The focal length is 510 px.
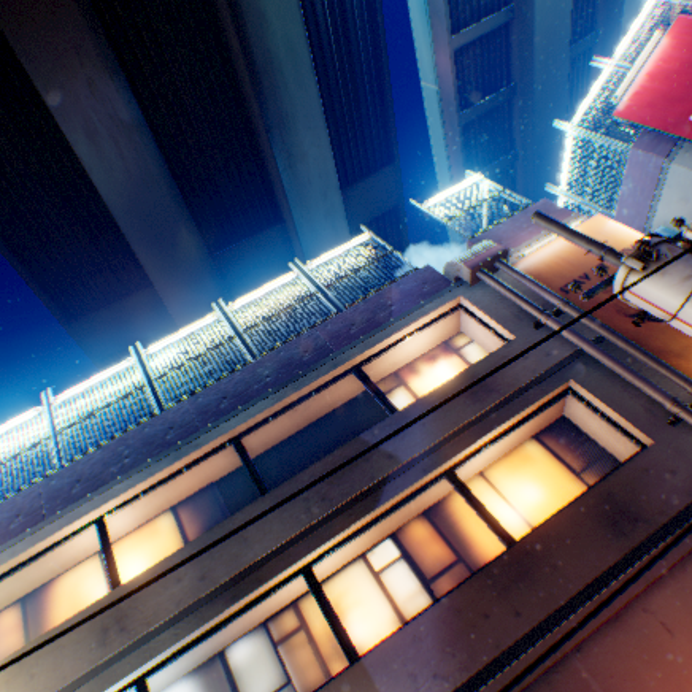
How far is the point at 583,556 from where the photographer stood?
7.15 m

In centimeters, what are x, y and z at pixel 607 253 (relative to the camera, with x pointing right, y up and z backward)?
(385, 136, -761)

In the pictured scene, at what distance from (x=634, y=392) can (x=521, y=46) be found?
21.1 m

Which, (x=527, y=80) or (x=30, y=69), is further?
(x=527, y=80)

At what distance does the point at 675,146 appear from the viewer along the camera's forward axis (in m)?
12.9

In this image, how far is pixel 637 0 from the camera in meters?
24.8

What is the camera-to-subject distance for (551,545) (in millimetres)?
7326

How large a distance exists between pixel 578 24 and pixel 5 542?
3107 centimetres

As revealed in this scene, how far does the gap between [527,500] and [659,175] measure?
9.76 m

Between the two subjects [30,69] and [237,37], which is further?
[237,37]

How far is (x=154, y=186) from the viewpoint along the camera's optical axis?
19054 millimetres

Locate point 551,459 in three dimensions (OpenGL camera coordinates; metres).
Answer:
(3.73, -2.08, -9.30)

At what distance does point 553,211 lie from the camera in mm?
12552

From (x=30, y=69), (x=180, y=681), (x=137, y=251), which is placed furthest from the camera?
(x=137, y=251)

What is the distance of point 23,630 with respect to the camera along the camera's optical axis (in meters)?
8.88

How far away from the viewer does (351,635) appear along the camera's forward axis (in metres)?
7.91

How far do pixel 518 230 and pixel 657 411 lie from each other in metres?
5.54

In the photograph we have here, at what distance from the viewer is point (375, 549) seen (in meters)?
8.75

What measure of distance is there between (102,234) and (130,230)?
2.02 metres

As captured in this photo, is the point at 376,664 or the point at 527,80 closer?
the point at 376,664

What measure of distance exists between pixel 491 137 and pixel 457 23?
6240 millimetres

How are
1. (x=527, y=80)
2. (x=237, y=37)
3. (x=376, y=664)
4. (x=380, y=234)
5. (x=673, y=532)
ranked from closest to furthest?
(x=376, y=664)
(x=673, y=532)
(x=237, y=37)
(x=527, y=80)
(x=380, y=234)

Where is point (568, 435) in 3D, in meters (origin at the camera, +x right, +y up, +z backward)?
(4.15, -1.69, -9.55)
